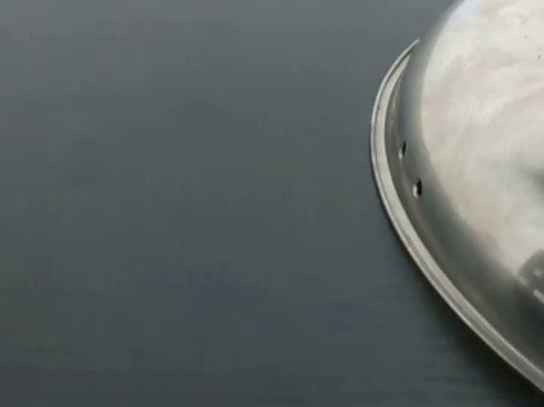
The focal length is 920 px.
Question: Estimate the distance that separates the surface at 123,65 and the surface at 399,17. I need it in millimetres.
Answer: approximately 104 mm

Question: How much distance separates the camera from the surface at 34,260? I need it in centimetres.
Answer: approximately 22.5 cm

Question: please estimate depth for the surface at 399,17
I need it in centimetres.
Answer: approximately 33.5 cm

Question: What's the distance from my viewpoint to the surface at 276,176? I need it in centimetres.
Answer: approximately 26.1 cm

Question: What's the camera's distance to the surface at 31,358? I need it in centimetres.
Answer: approximately 20.3 cm

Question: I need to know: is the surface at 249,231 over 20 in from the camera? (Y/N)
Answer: N

